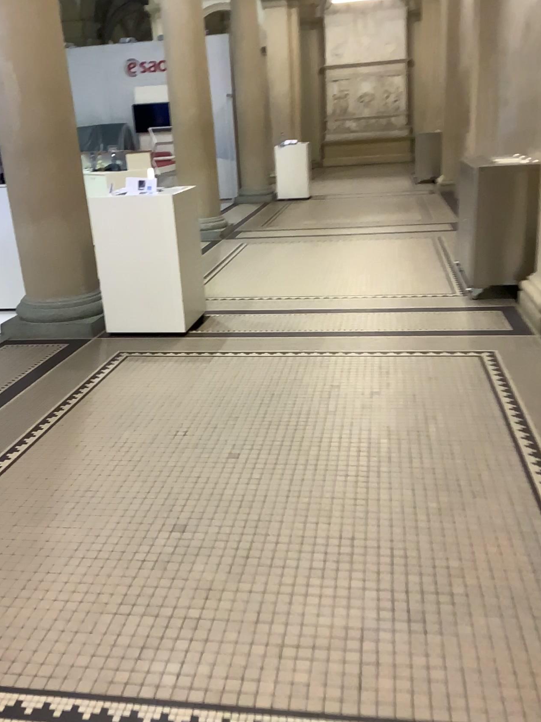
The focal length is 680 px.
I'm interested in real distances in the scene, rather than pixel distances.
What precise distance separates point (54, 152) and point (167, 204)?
91 centimetres

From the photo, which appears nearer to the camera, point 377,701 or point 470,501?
point 377,701

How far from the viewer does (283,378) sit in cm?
400

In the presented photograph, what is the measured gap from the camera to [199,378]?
4.08 metres

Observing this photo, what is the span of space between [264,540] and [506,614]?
0.84 metres

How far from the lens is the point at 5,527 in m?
2.65

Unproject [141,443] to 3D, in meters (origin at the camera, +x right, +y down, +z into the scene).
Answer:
(-0.62, 0.39, 3.29)

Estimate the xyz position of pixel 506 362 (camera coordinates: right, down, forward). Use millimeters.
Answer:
(1389, 8, 4036)

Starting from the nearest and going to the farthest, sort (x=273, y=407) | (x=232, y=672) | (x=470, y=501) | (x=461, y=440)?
(x=232, y=672) → (x=470, y=501) → (x=461, y=440) → (x=273, y=407)

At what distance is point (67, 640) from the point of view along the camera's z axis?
2046mm

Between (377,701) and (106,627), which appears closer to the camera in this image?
(377,701)

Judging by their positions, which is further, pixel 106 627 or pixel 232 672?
pixel 106 627

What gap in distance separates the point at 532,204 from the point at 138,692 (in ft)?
13.4

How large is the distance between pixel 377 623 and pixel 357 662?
17 centimetres

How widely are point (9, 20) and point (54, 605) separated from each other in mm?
3853

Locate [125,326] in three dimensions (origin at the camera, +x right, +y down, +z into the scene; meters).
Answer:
(-1.05, -0.25, 4.93)

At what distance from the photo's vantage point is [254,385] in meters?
3.93

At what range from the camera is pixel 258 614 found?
210 centimetres

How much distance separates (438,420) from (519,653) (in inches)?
60.4

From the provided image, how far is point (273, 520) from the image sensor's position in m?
2.59

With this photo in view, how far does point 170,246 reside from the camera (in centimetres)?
473

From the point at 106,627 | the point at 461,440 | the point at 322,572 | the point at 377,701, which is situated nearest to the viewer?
the point at 377,701

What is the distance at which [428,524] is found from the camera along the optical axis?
2.51m
